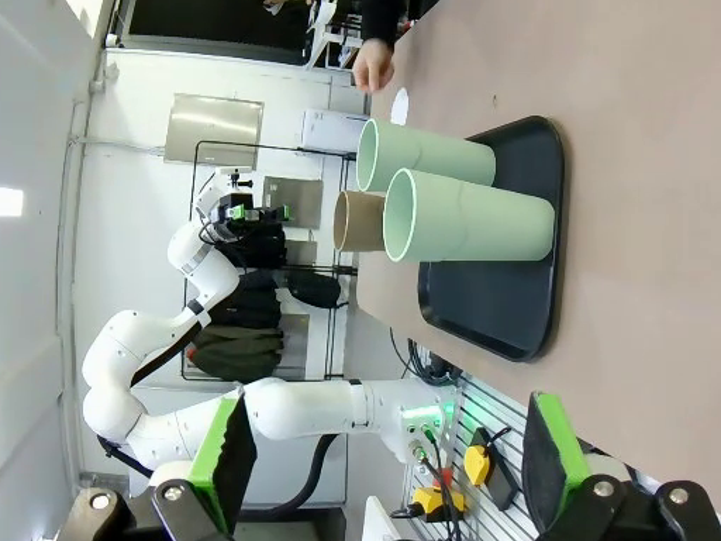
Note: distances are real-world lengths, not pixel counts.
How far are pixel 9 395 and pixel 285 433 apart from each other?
2666 millimetres

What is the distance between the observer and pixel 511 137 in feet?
1.879

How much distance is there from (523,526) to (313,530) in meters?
4.740

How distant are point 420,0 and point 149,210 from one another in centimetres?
266.9

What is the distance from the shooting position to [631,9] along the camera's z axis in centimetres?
37.4

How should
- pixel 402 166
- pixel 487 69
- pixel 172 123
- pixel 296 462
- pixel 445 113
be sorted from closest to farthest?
pixel 402 166 → pixel 487 69 → pixel 445 113 → pixel 172 123 → pixel 296 462

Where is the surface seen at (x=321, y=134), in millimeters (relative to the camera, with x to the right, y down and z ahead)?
(-315, -1091, 4010)

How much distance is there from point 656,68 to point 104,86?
4.458 m

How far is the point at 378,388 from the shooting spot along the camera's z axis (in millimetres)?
1018

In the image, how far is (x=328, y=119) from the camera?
398.0 centimetres

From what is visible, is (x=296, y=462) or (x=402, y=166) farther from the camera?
(x=296, y=462)

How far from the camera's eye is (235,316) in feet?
12.875

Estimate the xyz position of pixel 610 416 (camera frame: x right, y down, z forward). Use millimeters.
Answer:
(214, 126, 392)

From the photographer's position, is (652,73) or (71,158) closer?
(652,73)

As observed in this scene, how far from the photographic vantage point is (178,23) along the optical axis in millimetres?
4049

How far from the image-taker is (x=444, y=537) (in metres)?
0.932

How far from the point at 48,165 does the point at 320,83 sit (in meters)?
2.381

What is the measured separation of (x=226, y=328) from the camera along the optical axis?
3912 mm

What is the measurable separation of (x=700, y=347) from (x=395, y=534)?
3.231 ft

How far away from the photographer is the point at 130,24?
3.922 metres

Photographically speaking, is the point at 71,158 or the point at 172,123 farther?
the point at 172,123

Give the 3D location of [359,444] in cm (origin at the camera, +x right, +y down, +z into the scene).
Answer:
(-1.1, 146.9, 415.8)

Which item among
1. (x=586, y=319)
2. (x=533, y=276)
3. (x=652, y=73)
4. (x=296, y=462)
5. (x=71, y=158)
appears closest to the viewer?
(x=652, y=73)
